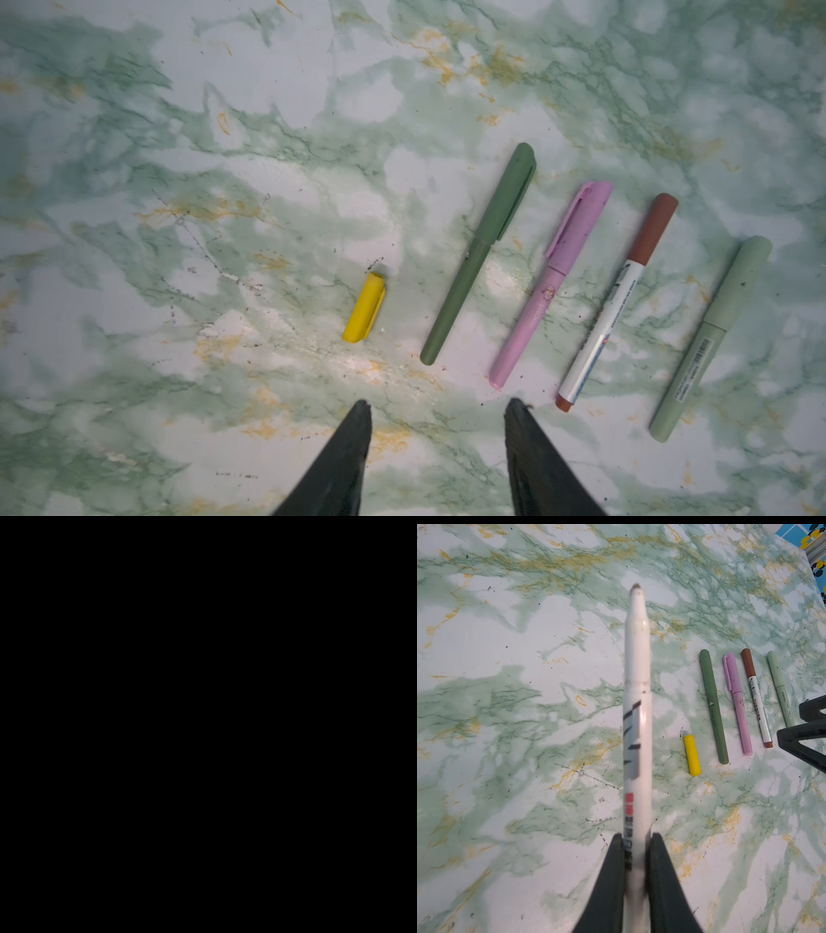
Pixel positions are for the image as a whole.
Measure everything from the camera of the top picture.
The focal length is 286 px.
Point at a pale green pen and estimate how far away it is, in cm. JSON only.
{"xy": [710, 340], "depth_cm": 18.2}
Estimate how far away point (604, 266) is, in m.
0.185
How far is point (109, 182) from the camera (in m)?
0.170
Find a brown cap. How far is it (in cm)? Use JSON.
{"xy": [654, 227], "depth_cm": 17.3}
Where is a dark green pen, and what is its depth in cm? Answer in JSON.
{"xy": [478, 255], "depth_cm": 17.1}
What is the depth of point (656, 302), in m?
0.188
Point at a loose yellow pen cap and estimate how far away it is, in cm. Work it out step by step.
Location: (364, 308)
Edges: (352, 342), (381, 273)
Size in pixels = √((381 − 352)² + (342 − 273)²) = 75 px
True size ≈ 4.4 cm
Depth = focal length × true size / size in pixels = 286 × 4.4 / 75 = 16.8 cm
